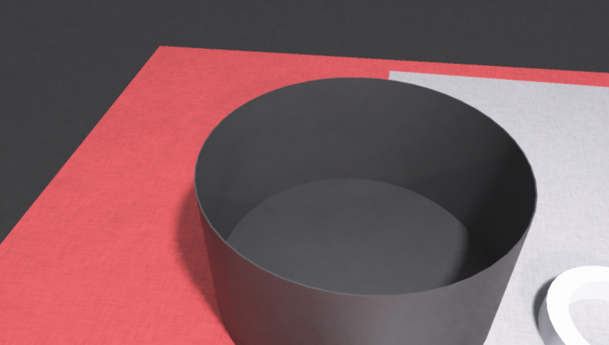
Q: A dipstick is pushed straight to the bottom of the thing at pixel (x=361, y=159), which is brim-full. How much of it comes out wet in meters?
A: 0.121
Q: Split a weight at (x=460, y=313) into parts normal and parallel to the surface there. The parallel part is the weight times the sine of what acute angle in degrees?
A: 90
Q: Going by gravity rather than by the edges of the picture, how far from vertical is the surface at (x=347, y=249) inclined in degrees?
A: 90
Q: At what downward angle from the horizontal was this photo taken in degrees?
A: 40
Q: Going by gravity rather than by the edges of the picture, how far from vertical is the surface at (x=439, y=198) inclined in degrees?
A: 0
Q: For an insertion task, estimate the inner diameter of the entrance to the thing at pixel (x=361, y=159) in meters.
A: 0.241
